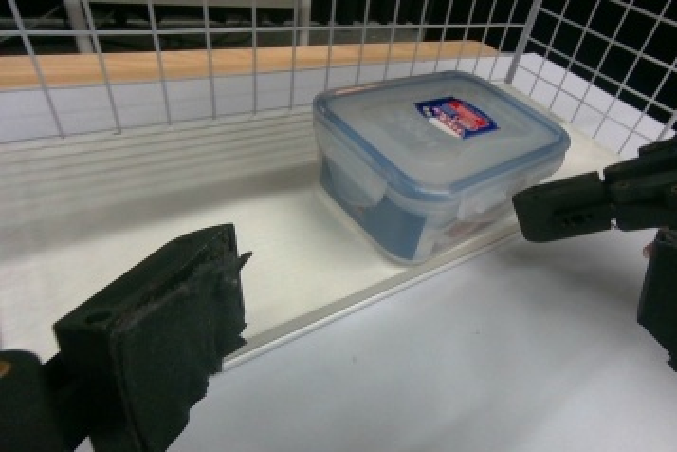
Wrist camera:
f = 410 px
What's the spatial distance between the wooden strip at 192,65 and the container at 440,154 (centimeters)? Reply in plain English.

The direct distance between the wooden strip at 192,65 and the container at 440,154 works out to 26.0 centimeters.

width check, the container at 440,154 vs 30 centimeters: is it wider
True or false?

False

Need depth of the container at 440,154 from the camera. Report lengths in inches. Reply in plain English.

In this image, the depth of the container at 440,154 is roughly 7.4 inches.

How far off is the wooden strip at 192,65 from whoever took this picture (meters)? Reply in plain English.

In camera coordinates, the wooden strip at 192,65 has a depth of 0.335 meters.

